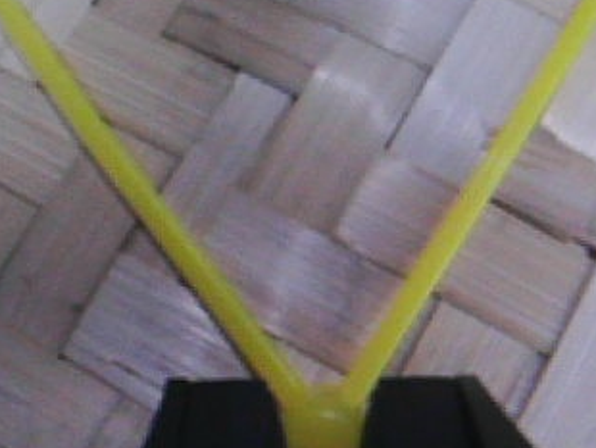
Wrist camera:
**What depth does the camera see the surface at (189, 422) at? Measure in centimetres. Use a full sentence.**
Along the camera's viewing axis, the surface at (189, 422) is 10.2 centimetres out.

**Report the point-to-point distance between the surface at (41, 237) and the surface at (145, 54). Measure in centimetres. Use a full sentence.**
From the surface at (41, 237) to the surface at (145, 54) it is 3.1 centimetres.

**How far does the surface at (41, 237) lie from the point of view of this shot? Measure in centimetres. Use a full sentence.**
From the viewpoint of this photo, the surface at (41, 237) is 13.5 centimetres away.

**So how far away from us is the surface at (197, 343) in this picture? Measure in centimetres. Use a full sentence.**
The surface at (197, 343) is at a depth of 13.0 centimetres.

